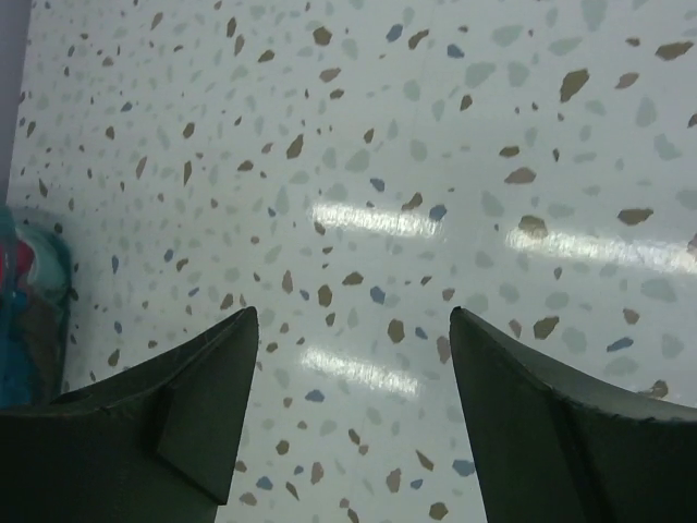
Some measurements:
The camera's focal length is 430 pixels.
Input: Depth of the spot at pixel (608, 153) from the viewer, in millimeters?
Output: 285
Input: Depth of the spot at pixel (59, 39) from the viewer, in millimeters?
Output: 560
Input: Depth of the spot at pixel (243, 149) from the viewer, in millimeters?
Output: 419
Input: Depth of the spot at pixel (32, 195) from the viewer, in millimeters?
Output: 576
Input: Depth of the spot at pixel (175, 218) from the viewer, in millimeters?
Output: 456
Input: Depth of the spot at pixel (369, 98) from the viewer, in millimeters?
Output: 362
